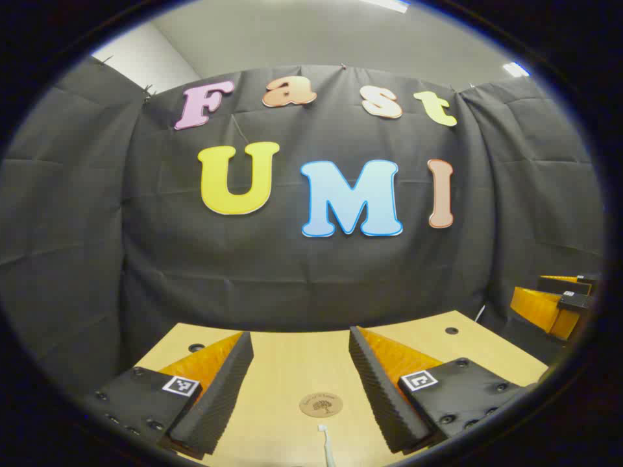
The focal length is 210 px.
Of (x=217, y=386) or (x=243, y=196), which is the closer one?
(x=217, y=386)

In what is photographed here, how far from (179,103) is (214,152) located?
23.07 inches

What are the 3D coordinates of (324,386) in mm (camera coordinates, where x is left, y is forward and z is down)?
(-46, 418, 468)

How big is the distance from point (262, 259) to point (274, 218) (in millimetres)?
201

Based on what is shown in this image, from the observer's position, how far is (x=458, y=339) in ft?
1.749

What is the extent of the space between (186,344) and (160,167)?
0.951 meters

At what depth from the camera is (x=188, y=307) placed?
2.616ft

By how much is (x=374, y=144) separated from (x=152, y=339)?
1.629 m

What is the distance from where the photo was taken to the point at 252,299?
82.7cm

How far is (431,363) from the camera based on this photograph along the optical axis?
0.074 metres

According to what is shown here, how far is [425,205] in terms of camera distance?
0.851 meters

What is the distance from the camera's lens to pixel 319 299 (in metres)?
0.850

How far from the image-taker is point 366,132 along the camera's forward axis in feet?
2.784

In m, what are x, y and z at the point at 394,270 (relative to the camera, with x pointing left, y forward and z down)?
(-0.378, 0.880, 0.189)

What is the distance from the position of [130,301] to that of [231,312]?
2.072 ft

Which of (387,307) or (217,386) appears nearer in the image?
(217,386)

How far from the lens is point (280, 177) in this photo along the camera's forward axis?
863 mm

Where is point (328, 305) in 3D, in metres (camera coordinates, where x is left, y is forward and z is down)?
(-0.079, 0.852, 0.356)

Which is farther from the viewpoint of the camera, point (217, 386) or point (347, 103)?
point (347, 103)

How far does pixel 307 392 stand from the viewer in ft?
1.284

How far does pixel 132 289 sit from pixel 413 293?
1456mm
